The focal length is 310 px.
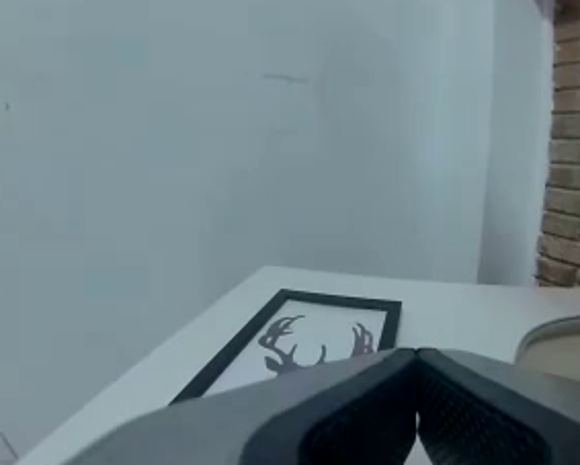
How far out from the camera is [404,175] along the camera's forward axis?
63.5cm

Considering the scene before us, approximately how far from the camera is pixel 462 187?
1.927ft

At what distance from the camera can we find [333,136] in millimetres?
579

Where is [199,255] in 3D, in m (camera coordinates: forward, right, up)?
(0.578, -0.159, -0.040)

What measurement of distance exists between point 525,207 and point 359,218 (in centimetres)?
39.6

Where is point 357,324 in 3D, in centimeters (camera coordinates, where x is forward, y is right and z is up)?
(32.5, 6.8, -10.0)

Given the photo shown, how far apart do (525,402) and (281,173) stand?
1.792ft

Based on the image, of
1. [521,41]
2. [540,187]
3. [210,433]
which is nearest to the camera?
[210,433]

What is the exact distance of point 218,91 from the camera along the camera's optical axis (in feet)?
1.69

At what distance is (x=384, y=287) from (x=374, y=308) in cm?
7.8

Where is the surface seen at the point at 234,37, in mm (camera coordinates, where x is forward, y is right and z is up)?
(496, -114, 325)

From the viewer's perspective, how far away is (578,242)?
475mm

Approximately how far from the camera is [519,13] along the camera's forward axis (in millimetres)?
432

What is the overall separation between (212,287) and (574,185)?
2.555 ft

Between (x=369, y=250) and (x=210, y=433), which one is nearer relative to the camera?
(x=210, y=433)

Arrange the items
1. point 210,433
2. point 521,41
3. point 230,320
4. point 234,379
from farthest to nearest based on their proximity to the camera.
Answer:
point 521,41 > point 230,320 > point 234,379 > point 210,433

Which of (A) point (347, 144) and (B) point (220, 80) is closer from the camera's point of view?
(B) point (220, 80)

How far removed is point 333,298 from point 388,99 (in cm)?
43.2

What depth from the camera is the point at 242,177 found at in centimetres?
56.3

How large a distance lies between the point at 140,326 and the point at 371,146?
0.56 meters

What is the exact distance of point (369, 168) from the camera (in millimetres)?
613

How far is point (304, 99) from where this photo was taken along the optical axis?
1.802ft

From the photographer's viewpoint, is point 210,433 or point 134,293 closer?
point 210,433
